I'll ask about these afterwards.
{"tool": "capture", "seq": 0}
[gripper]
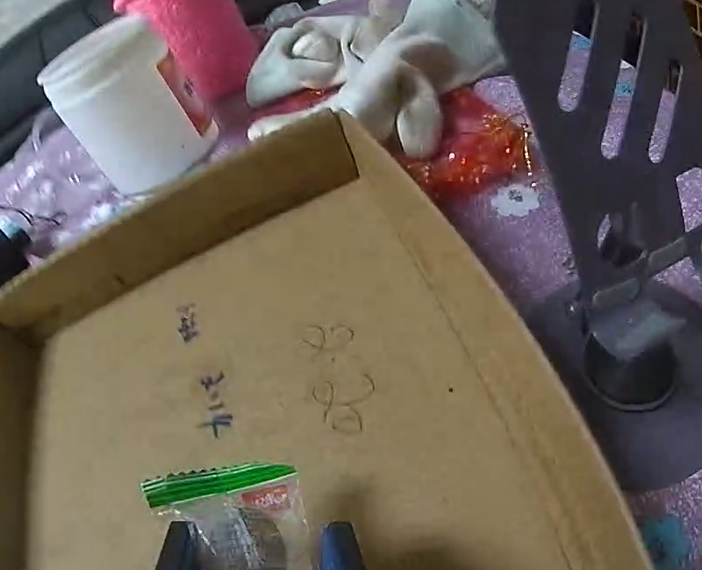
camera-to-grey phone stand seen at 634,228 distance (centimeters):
11.4
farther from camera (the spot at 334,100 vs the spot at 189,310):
spot at 334,100
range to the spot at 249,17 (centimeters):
121.4
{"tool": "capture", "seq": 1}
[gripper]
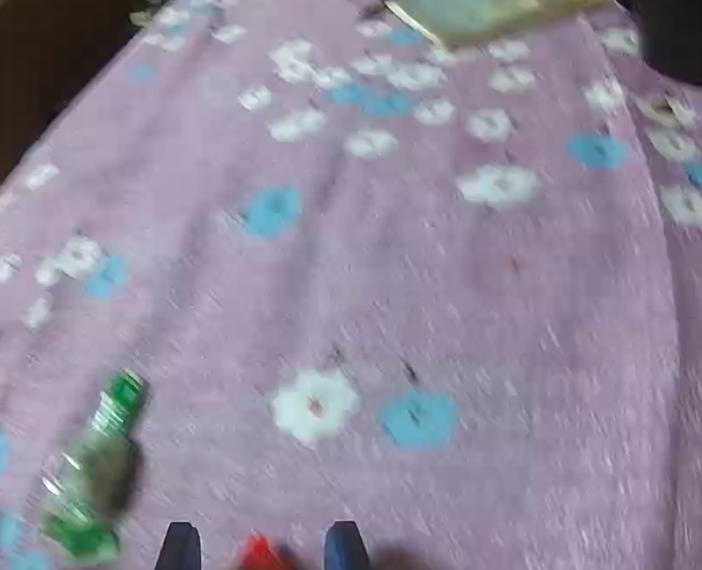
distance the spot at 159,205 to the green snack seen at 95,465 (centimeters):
13.2
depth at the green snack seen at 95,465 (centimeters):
16.3
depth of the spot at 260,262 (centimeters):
20.0
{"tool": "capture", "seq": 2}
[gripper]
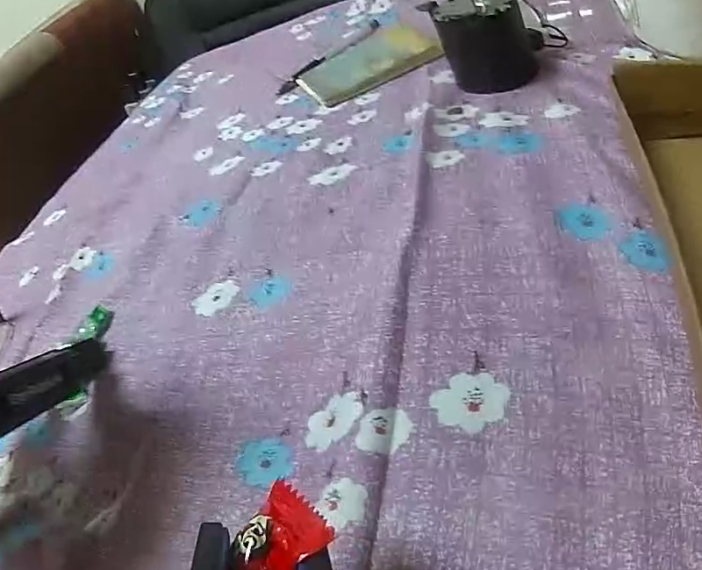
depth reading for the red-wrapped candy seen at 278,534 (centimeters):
10.6
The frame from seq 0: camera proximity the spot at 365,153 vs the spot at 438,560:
spot at 438,560
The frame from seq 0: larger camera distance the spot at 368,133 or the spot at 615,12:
spot at 368,133
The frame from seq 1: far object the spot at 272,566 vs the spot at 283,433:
spot at 283,433
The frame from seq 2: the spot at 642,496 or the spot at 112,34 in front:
spot at 642,496
